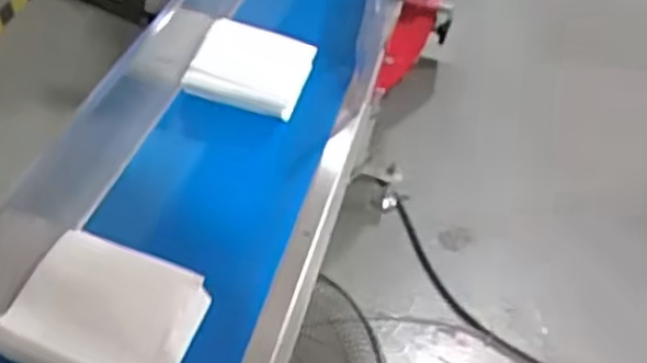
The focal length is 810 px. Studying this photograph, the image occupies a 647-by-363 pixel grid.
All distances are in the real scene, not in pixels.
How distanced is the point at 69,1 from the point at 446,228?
48.13 inches

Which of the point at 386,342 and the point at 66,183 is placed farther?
the point at 386,342

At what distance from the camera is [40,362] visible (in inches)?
19.53

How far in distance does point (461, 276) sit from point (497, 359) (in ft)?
1.064

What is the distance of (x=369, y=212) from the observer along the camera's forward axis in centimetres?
195.8

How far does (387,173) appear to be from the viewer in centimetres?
194.0

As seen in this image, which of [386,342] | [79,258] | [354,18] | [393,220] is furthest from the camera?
[393,220]

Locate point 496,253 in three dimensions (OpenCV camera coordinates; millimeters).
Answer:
(410, 172, 1997)

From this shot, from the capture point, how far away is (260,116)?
0.739 metres

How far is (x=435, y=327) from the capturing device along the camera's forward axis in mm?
1707

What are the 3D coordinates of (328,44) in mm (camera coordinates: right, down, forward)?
(6, -178, 1054)

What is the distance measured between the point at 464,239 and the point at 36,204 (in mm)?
1053

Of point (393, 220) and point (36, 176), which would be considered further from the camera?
point (393, 220)

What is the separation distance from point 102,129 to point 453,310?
35.89 inches

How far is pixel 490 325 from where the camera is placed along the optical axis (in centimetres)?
174.0

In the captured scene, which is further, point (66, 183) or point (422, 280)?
point (422, 280)

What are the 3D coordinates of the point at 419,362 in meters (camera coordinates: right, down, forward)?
(0.186, 0.355, 1.635)

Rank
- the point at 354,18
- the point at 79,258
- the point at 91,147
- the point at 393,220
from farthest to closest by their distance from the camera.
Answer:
the point at 393,220, the point at 91,147, the point at 354,18, the point at 79,258

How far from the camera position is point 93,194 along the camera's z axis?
47.57 inches

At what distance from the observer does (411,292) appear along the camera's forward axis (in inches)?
79.71

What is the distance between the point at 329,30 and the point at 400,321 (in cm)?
82.2

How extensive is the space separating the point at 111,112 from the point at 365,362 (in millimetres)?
509

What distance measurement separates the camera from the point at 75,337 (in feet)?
1.607
